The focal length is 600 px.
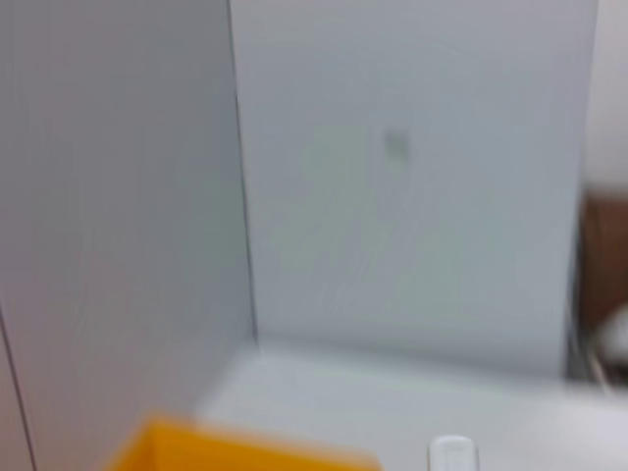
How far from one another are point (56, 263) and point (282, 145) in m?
0.371

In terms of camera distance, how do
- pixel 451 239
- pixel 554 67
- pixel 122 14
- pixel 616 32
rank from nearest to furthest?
1. pixel 122 14
2. pixel 554 67
3. pixel 451 239
4. pixel 616 32

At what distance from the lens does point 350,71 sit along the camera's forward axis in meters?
0.708

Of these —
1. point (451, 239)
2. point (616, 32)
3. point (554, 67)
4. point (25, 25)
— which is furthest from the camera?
point (616, 32)

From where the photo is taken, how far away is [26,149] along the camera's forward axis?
1.398 ft

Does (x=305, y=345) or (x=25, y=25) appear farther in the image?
(x=305, y=345)

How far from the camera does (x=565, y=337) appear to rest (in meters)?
0.710

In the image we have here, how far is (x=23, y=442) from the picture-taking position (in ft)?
1.481

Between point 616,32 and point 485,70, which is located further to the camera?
point 616,32

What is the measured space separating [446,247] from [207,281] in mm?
303

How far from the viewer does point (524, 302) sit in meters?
0.763

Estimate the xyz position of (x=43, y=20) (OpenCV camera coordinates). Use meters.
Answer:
(-0.189, -0.157, 0.432)

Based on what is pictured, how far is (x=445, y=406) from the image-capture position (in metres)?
0.585

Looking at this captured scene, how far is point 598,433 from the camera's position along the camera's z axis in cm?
55.0

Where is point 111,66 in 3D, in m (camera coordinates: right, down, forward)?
(-0.166, -0.146, 0.510)

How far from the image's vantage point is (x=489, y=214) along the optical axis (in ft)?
2.392

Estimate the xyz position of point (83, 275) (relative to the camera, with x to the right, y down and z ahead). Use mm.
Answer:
(-185, 30, 498)

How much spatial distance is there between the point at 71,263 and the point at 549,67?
0.520 m

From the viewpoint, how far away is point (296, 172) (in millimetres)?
779

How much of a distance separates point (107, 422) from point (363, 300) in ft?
1.275

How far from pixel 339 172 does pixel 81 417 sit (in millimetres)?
415

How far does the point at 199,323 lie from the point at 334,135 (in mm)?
282

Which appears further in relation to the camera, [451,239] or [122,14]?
[451,239]
